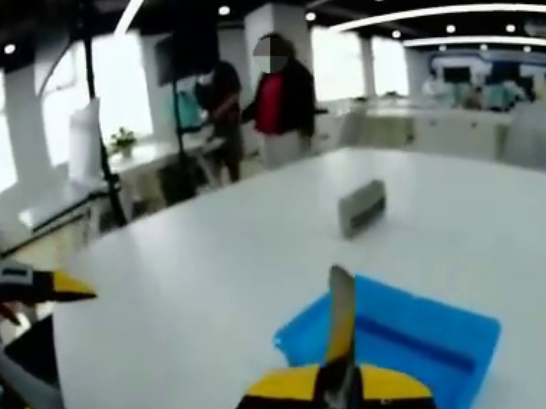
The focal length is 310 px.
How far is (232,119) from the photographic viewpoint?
8.608ft

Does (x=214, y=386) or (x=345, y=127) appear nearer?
(x=214, y=386)

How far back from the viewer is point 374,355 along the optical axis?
266 millimetres

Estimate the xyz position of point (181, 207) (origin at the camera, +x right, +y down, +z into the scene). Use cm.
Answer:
(-26.2, 0.7, 84.5)

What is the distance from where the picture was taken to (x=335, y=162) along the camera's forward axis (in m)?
1.045

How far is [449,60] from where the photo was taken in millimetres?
4518

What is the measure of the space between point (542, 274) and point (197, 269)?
54.0 centimetres

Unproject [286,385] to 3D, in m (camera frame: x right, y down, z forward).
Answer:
(0.002, 0.059, 0.088)

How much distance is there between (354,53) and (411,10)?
5.146 feet

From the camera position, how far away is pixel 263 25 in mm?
3670

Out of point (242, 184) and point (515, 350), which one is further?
point (242, 184)

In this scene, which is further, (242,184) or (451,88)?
(451,88)

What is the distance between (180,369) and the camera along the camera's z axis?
29.3 centimetres

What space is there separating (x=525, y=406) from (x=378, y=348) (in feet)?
0.537

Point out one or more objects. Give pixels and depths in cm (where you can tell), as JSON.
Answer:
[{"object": "tweezers", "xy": [338, 316]}, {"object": "container", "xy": [413, 336], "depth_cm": 26.7}]

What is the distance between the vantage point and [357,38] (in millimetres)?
5122

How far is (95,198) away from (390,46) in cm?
583.2

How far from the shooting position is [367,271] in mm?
409
